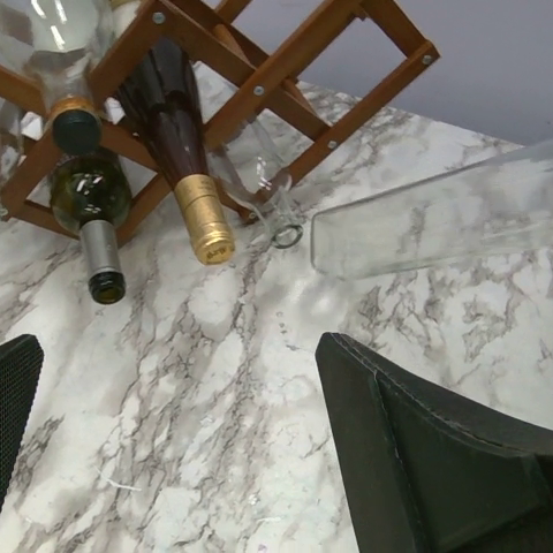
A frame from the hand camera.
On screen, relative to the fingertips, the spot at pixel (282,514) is lower.
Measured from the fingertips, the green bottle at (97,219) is 289 millimeters away.
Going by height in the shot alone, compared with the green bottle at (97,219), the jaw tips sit lower.
